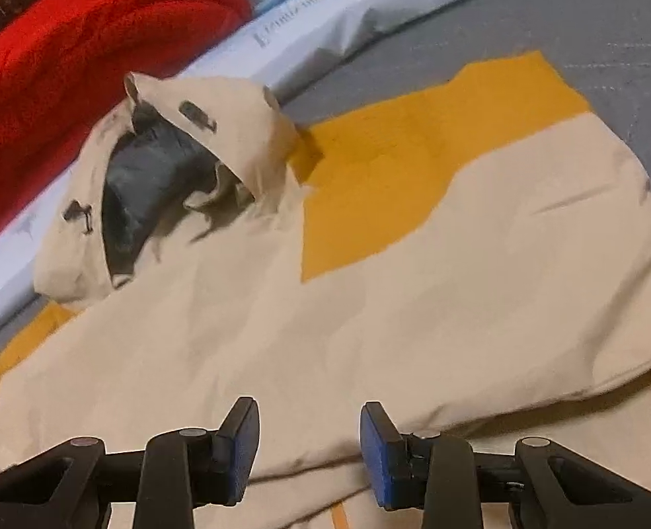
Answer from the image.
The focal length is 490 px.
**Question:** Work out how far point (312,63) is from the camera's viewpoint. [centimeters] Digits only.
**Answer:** 49.7

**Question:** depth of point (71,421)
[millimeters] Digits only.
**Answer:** 324

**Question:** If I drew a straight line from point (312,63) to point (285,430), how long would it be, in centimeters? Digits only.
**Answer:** 38.9

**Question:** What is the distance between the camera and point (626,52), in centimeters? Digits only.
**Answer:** 31.9

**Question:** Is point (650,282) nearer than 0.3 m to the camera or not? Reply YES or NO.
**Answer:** YES

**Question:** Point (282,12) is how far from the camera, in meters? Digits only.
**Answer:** 0.614

